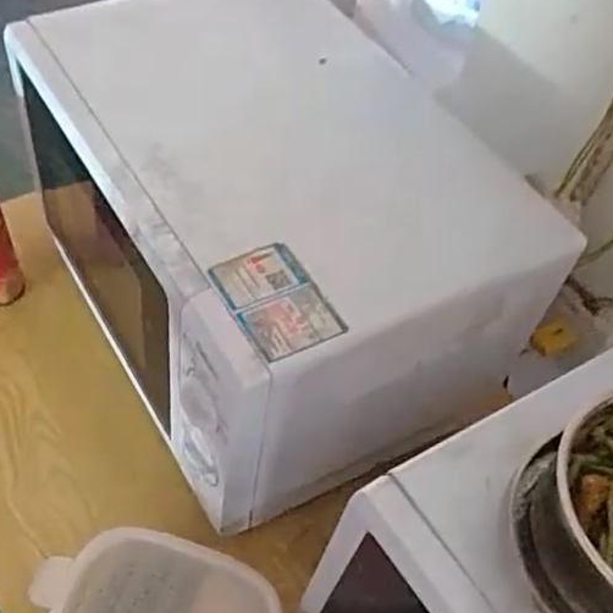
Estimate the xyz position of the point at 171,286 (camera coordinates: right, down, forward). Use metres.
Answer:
(-0.103, -0.012, 0.535)

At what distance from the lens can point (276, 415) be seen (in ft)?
1.783

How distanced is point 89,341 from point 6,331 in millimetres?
105

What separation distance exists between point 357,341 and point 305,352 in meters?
0.041

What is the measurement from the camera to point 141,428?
0.835 m

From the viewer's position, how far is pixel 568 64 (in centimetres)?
111.7

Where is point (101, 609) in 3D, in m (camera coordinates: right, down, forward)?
(-0.174, 0.258, 0.564)

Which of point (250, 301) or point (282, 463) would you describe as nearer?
point (250, 301)

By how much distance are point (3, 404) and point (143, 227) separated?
33.6cm

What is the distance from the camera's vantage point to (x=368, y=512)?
1.433 feet

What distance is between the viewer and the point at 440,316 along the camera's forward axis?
1.821 feet

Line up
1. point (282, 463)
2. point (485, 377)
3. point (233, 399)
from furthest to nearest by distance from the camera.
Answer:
point (485, 377), point (282, 463), point (233, 399)

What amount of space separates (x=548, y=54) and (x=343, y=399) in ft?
2.451

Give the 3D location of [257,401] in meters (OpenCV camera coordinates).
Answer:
(-0.039, 0.072, 0.523)

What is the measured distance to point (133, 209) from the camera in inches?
22.58

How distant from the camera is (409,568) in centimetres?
42.2

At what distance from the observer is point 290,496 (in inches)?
25.91

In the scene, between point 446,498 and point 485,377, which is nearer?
point 446,498

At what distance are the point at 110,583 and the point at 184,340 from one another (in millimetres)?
230

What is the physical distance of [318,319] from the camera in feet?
1.695

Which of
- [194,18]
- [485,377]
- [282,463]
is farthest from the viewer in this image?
[194,18]

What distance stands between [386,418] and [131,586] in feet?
0.865
